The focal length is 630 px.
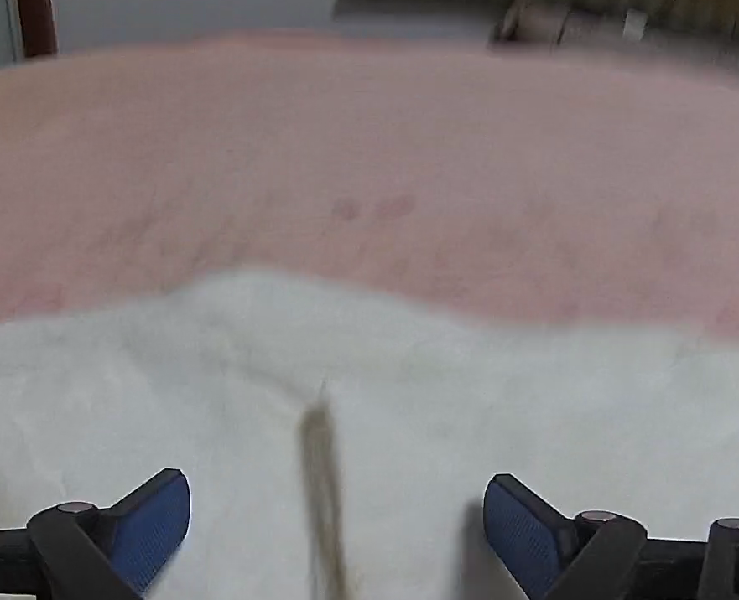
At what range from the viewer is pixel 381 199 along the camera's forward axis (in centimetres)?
31.6

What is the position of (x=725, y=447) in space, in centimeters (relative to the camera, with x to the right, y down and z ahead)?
(9.9, 3.9, 15.0)

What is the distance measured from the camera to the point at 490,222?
0.303 m

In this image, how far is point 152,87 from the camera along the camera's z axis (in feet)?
1.436

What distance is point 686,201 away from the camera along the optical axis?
1.091ft

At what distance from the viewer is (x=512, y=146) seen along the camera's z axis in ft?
1.228

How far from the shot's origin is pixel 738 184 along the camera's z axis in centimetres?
35.3

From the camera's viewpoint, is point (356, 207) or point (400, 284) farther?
point (356, 207)

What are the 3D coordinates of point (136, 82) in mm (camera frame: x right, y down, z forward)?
(-181, -173, 447)

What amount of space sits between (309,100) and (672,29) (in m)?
1.271

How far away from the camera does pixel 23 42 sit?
126.6cm

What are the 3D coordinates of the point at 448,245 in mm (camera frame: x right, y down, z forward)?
(36, -25, 285)

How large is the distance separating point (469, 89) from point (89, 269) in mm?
325

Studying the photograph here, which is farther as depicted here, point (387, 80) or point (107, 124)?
point (387, 80)

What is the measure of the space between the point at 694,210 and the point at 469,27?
117.9 centimetres

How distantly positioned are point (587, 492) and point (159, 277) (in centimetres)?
19.2

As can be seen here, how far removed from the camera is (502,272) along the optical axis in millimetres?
271

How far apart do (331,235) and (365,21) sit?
1.227 meters

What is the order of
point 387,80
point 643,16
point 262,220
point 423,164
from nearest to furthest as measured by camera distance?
1. point 262,220
2. point 423,164
3. point 387,80
4. point 643,16

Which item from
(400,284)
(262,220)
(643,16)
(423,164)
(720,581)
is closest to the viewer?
(720,581)

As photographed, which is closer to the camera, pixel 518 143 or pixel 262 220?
pixel 262 220

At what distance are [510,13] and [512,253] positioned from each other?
1204mm

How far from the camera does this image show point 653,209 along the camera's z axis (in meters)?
0.323
